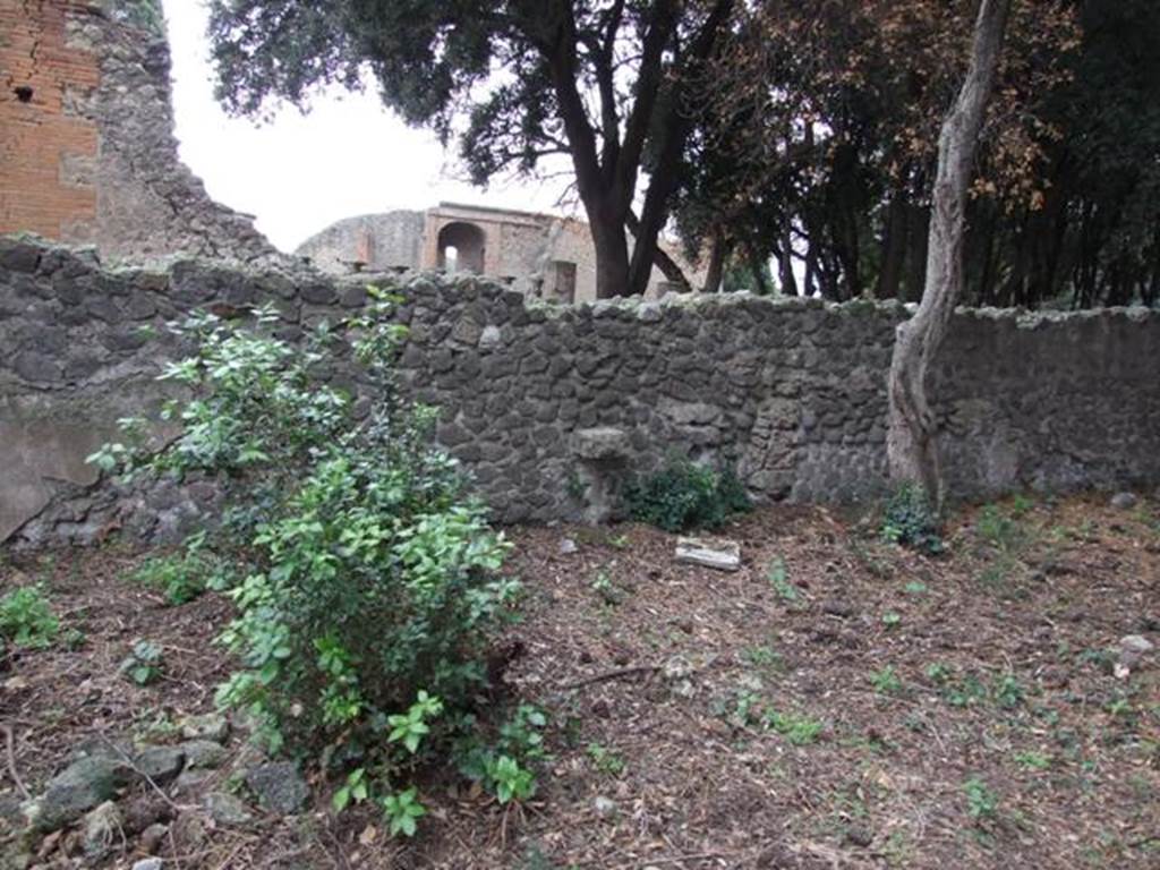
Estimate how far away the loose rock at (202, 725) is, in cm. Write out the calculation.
Edges: (180, 724), (230, 728)
Actual span ≈ 18.9 cm
Span in pixels = √((230 - 180)² + (728 - 724)²) = 50 px
Focal length ≈ 890 px
Depth = focal length · actual span / span in pixels = 890 · 18.9 / 50 = 336.4 cm
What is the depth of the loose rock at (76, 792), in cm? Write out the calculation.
Edges: (32, 821), (128, 763)
Actual span ≈ 37.9 cm
Span in pixels = √((128 - 32)² + (821 - 763)²) = 112 px
Depth = focal length · actual span / span in pixels = 890 · 37.9 / 112 = 301.2 cm
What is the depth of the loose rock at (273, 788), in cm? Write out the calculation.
Edges: (247, 786), (309, 786)
Actual span ≈ 20.7 cm
Span in pixels = 309 - 247 = 62 px
Depth = focal length · actual span / span in pixels = 890 · 20.7 / 62 = 297.1 cm
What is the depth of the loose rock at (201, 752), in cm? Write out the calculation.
Edges: (183, 754), (226, 753)
Actual span ≈ 15.5 cm
Span in pixels = √((226 - 183)² + (754 - 753)²) = 43 px
Depth = focal length · actual span / span in pixels = 890 · 15.5 / 43 = 320.8 cm
